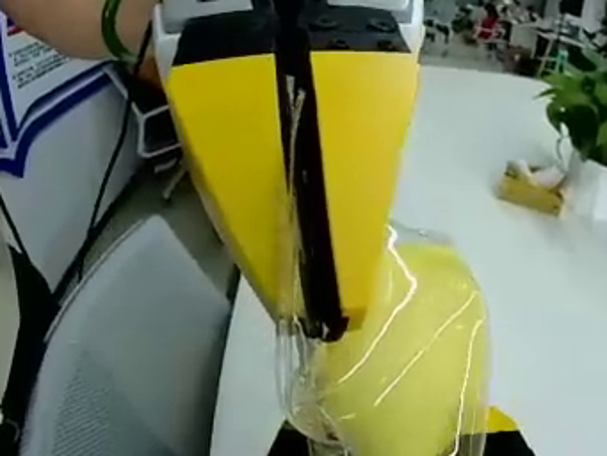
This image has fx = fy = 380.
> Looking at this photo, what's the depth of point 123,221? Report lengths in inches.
81.0
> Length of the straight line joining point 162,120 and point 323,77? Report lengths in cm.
203.9
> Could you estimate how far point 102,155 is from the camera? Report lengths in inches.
77.2
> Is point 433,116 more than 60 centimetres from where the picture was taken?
Yes
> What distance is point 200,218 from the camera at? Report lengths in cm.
203.7
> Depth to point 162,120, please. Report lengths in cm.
188.8
